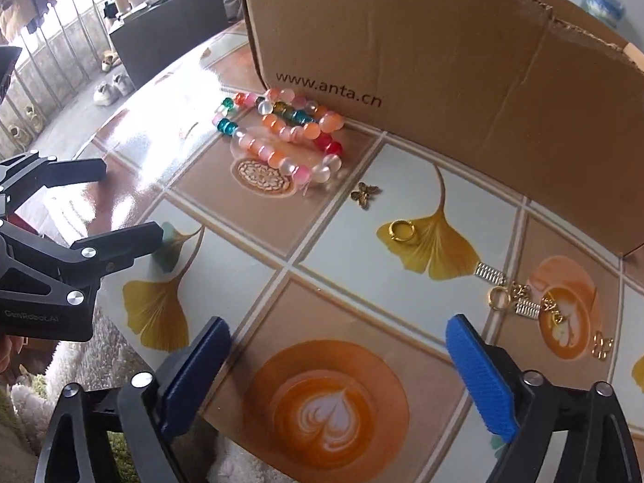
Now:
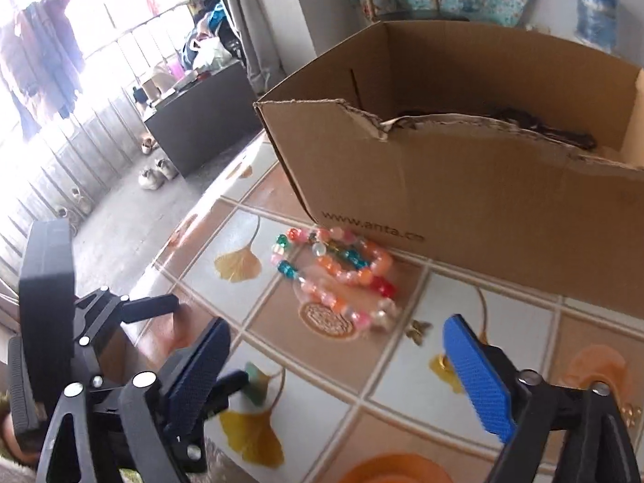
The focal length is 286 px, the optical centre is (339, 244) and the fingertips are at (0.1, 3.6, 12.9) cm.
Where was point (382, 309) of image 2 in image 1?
[326, 164]
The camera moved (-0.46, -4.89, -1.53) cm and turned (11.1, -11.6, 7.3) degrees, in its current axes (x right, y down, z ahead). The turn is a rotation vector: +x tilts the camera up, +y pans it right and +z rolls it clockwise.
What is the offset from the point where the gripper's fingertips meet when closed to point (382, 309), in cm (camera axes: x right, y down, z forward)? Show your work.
Same point in image 1: (326, 164)
Lens distortion: small
Corrected for the turn = (326, 164) rotated by (-11.1, 11.6, -7.3) degrees = (377, 220)
Parallax in y = 220 - 309 = -89 px
Pixels from centre = 220 - 244 = -24 px
Depth = (focal length * move down - pixels from centre * move ahead) / parallax = (286 * (-4.89) - (-24) * (-1.53)) / (-89) = (-1398.54 - 36.72) / (-89) = -1435.26 / (-89) = 16.1 cm
Right of the camera = (x - centre x) * depth / focal length = (382 - 339) * 16.1 / 286 = 2.4 cm
Down from the camera = (y - centre y) * depth / focal length = (309 - 244) * 16.1 / 286 = 3.7 cm
From the fingertips = (right, down, depth) - fingertips = (2.4, 3.7, 16.1) - (0.1, 3.6, 12.9) = (2.3, 0.1, 3.2) cm
If I closed now, would that point be between the fingertips? no
